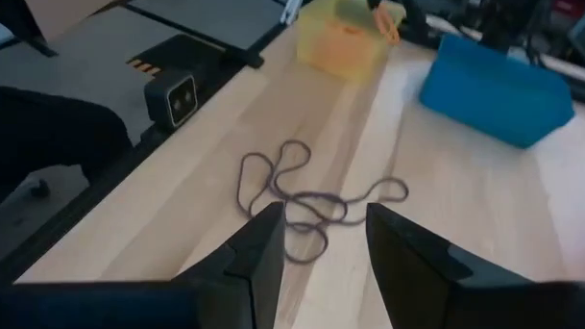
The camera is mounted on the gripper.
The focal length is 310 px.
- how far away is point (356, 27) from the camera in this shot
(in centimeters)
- Roughly 55.1 cm.
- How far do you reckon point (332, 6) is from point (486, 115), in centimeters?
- Roughly 31.0 cm.
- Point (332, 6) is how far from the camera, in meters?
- Roughly 0.538 m.
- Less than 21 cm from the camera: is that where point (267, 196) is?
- Nope.
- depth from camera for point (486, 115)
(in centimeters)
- Roughly 41.8 cm.
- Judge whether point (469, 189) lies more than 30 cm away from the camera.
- Yep.
